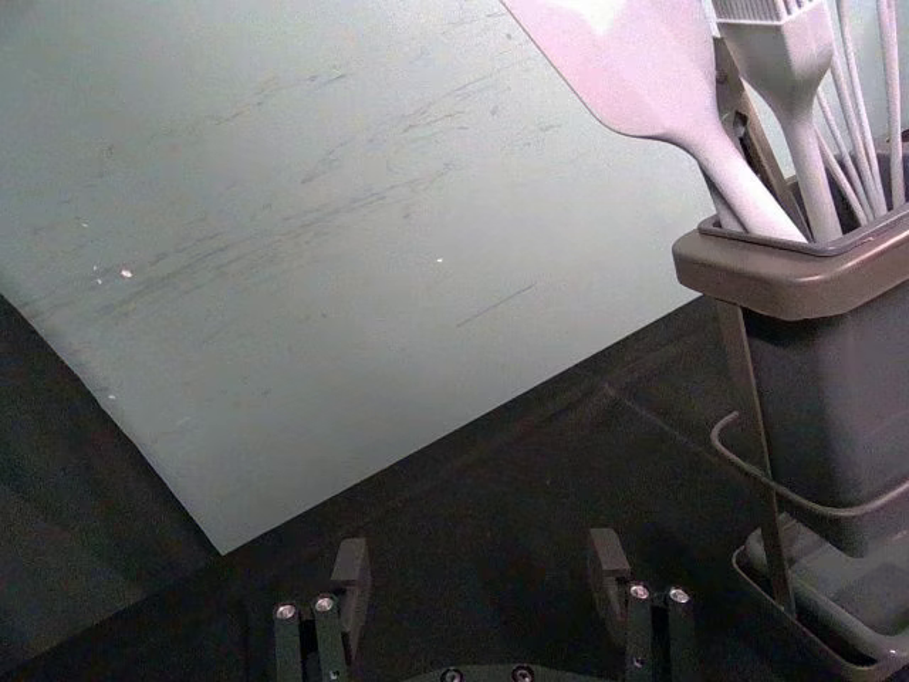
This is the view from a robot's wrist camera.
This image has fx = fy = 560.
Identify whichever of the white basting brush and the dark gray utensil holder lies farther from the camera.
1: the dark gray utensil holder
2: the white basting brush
1
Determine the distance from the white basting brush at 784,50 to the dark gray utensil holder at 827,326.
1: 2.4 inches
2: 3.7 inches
2
